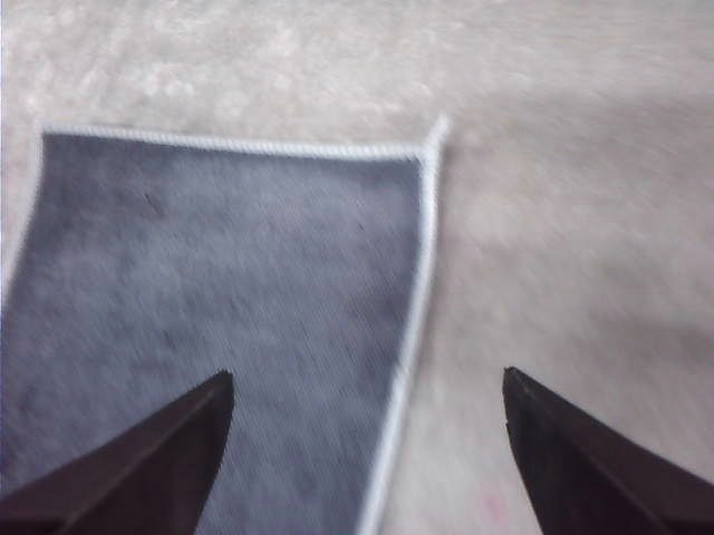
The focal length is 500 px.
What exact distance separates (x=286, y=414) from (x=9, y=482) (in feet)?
0.519

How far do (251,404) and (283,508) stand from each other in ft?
0.152

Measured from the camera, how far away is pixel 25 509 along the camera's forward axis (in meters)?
0.068

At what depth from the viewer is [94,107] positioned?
1.065 feet

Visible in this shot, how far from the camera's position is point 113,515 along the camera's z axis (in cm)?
7.5

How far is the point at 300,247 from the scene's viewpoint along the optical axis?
243 mm

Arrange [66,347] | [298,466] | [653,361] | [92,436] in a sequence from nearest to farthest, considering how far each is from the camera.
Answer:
1. [653,361]
2. [298,466]
3. [92,436]
4. [66,347]

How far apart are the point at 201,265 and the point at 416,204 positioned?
0.116m

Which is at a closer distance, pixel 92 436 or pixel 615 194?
pixel 615 194

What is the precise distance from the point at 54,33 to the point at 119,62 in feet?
0.264

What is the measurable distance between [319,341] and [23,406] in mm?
171

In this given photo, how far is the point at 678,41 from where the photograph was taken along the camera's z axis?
0.206m

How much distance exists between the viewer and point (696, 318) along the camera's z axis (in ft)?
0.587

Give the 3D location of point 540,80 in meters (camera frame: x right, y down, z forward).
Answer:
(0.076, -0.081, 0.222)

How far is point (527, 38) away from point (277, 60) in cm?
13.2

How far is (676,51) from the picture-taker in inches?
8.08

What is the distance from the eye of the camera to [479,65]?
9.24 inches

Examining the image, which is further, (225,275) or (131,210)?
(131,210)

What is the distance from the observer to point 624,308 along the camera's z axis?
0.188 m

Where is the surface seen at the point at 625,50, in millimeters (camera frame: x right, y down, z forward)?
(108, -90, 213)

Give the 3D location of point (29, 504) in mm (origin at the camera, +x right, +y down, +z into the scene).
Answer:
(-47, 33, 70)

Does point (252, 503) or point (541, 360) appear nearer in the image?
point (541, 360)

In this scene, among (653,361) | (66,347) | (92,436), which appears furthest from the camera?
(66,347)
